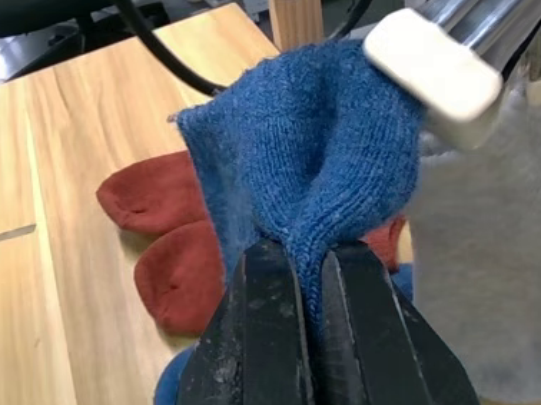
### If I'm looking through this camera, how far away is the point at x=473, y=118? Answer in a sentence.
The estimated depth of the point at x=473, y=118 from the camera is 96 mm.

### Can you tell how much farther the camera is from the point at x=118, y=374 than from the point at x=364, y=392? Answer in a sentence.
The offset in depth of the point at x=118, y=374 relative to the point at x=364, y=392 is 268 mm.

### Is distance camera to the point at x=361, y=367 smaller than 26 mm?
No

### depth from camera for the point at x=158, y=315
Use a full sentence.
The distance from the camera to the point at x=158, y=315 comes out to 339 mm.

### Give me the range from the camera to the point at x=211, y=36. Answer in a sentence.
From the viewpoint of this photo, the point at x=211, y=36 is 574 mm away.

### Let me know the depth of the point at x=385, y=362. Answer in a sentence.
The estimated depth of the point at x=385, y=362 from the camera is 65 mm.

